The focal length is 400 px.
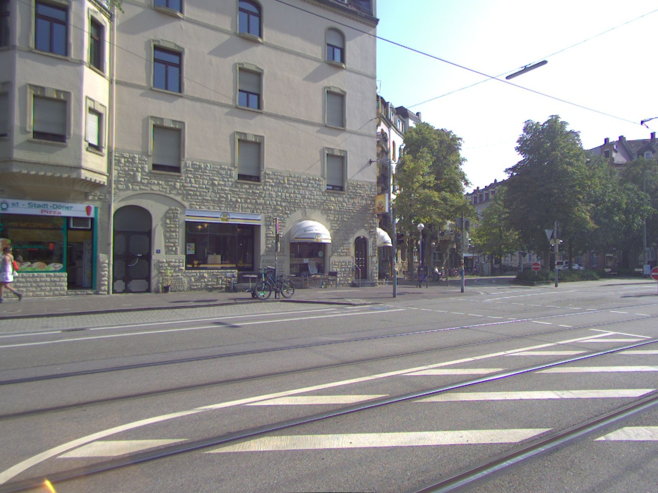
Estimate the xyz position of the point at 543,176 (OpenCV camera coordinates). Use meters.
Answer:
(20.24, -6.42, 37.94)

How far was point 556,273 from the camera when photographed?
101 ft

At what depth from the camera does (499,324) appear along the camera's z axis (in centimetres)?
895

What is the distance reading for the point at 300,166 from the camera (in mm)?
21474

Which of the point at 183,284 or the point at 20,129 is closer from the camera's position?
the point at 20,129

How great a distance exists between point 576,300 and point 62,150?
63.8 feet

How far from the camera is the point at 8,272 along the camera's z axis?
1371 cm

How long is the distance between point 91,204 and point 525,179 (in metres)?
32.2

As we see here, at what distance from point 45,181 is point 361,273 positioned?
15492mm

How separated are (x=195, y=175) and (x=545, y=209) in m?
29.2

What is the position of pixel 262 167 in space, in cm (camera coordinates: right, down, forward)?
(-333, -379, 2033)

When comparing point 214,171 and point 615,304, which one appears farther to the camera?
point 214,171

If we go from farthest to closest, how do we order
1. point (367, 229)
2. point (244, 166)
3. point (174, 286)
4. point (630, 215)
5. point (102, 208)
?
point (630, 215) > point (367, 229) > point (244, 166) > point (174, 286) > point (102, 208)

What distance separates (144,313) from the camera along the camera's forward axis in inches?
487

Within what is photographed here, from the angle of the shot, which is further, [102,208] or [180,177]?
[180,177]

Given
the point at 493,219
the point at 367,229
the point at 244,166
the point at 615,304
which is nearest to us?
the point at 615,304

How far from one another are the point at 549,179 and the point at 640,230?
2011cm

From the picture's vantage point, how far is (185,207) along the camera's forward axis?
721 inches

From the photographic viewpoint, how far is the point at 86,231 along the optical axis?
19402 millimetres

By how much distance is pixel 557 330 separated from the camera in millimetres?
8218

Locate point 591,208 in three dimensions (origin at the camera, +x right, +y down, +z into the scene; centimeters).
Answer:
(2272, -321, 3470)

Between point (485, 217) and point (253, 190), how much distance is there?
43.7 meters

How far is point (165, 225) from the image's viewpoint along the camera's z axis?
17.8 meters
